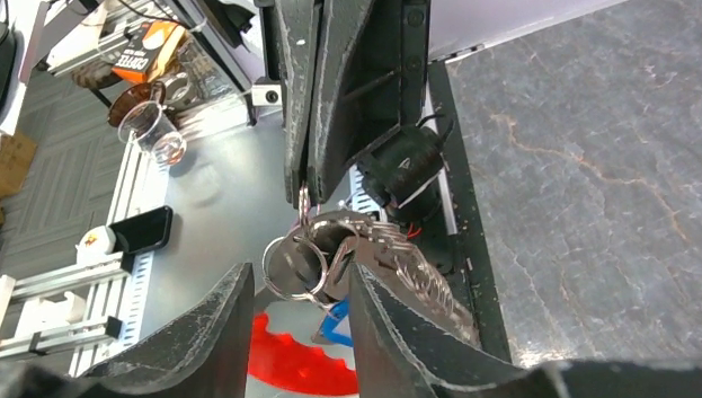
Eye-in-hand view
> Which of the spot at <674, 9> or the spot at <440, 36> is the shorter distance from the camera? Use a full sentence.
Of the spot at <674, 9> and the spot at <440, 36>, the lower depth value goes to the spot at <674, 9>.
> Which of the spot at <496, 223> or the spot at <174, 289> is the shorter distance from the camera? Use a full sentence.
Of the spot at <496, 223> and the spot at <174, 289>, the lower depth value goes to the spot at <496, 223>.
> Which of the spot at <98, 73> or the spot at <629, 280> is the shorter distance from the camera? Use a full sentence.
Of the spot at <98, 73> and the spot at <629, 280>, the lower depth value goes to the spot at <629, 280>.
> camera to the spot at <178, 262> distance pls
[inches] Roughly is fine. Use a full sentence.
Along the camera's viewing axis, the spot at <178, 262> is 29 inches out.
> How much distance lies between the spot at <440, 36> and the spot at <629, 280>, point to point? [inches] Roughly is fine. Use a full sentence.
The distance separating the spot at <440, 36> and the spot at <629, 280> is roughly 18 inches.
